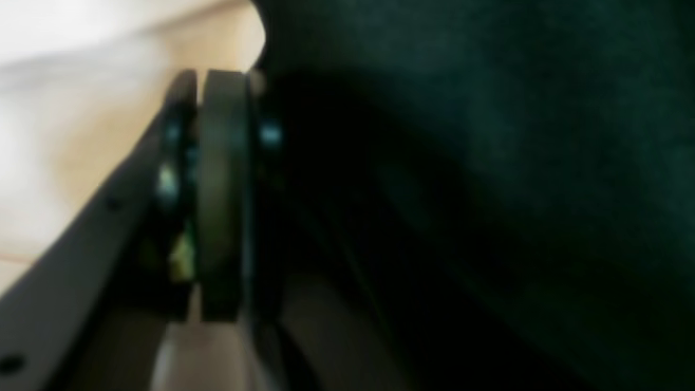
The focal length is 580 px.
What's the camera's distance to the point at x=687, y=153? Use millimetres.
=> That's 125 millimetres.
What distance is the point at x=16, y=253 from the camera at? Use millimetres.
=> I'd say 131 millimetres.
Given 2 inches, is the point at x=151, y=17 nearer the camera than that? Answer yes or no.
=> No.
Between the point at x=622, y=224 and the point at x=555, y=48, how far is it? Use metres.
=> The distance is about 0.039 metres.
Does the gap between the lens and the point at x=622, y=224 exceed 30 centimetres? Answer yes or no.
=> No.
